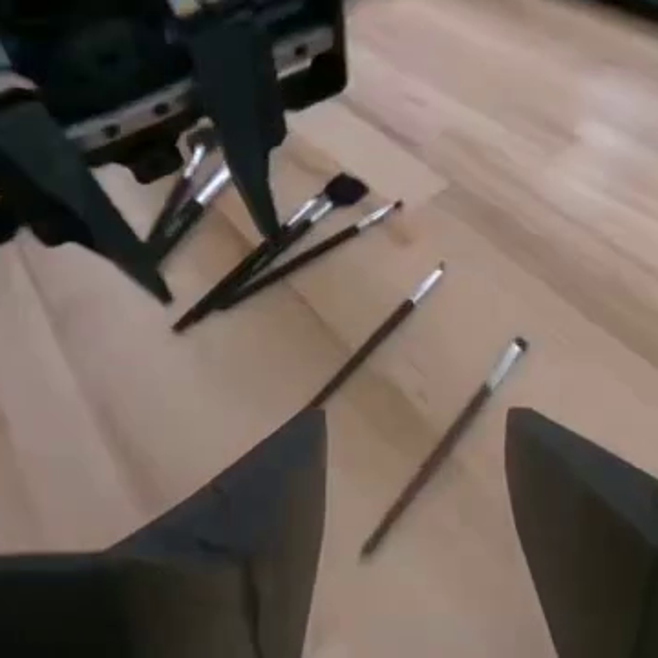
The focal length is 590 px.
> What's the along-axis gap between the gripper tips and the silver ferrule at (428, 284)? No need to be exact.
approx. 25 cm
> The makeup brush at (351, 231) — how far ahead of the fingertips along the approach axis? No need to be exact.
approx. 30 cm
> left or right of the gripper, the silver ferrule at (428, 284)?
right
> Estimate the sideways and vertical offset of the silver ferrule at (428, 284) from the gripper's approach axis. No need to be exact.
3 cm to the right, then 4 cm down
